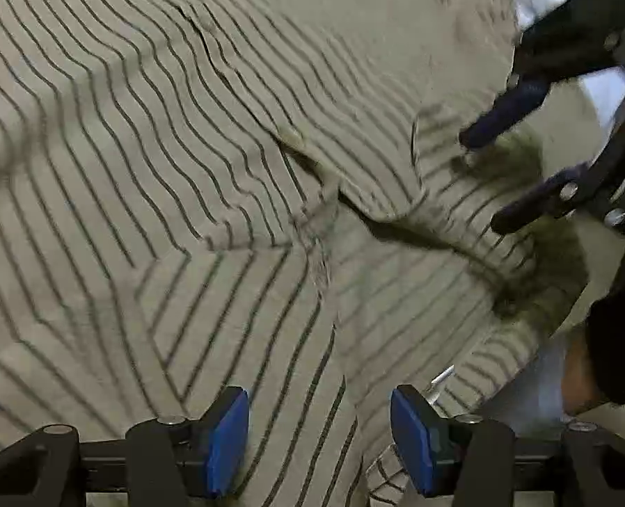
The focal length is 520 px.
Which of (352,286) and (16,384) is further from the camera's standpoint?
(352,286)

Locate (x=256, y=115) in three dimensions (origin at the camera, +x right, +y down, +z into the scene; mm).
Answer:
(-29, -71, 260)

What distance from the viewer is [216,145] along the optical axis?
243 mm

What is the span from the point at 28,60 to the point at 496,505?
283mm

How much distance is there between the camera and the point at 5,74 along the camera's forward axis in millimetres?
227

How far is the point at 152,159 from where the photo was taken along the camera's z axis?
0.744 ft

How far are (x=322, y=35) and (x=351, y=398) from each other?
23.1 centimetres

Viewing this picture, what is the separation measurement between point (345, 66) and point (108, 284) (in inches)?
7.68

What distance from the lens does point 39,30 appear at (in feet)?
0.809

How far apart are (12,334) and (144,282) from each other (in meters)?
0.056

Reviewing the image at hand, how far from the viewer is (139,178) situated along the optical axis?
220 mm

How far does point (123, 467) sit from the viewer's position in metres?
0.086

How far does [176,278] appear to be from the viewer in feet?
0.653

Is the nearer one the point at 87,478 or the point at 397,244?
the point at 87,478

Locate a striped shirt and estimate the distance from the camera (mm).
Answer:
(56,103), 224 mm

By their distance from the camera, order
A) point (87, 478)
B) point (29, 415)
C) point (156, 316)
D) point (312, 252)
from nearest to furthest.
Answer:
1. point (87, 478)
2. point (29, 415)
3. point (156, 316)
4. point (312, 252)

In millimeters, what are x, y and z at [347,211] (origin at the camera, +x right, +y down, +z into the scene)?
(17, -21, 251)

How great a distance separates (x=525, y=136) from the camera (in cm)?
32.7
